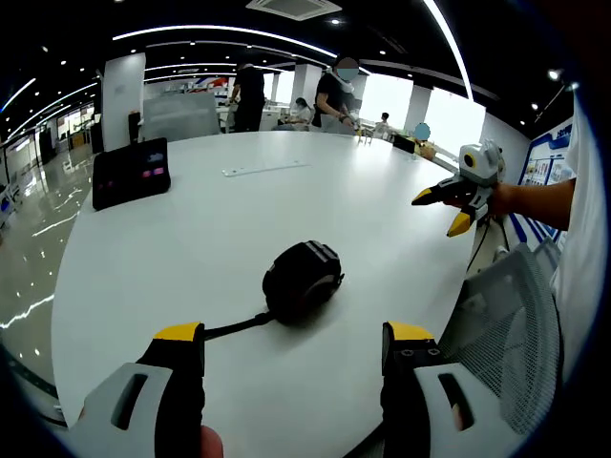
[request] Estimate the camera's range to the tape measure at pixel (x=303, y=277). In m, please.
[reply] 0.18
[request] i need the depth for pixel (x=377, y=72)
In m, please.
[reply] 4.35
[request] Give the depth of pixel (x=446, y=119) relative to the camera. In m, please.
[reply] 3.58
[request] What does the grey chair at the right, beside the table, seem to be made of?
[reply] Its back looks like it is made of mesh.
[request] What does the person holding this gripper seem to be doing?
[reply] Handling a black object on a table
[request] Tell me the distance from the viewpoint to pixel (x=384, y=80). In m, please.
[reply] 4.38
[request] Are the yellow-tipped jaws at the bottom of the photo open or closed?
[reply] They are open, with a wide gap between them.
